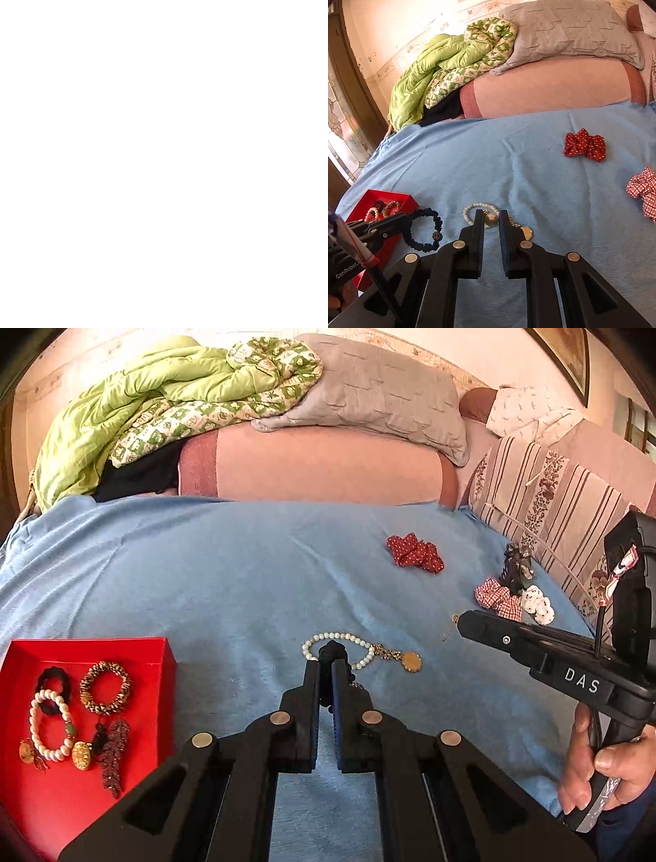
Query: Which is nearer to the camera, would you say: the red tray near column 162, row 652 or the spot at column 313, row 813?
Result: spot at column 313, row 813
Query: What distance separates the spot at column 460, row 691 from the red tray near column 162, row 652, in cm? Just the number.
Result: 28.1
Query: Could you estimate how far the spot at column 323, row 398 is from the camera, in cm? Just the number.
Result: 44.3
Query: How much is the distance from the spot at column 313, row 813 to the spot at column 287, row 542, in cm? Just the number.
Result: 35.6
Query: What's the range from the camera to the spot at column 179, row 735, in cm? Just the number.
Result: 15.2
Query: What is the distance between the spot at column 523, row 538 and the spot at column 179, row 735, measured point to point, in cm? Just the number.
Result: 81.8
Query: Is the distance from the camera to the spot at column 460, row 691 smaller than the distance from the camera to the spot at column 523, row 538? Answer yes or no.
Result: Yes.
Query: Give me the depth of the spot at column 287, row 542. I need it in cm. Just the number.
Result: 38.6
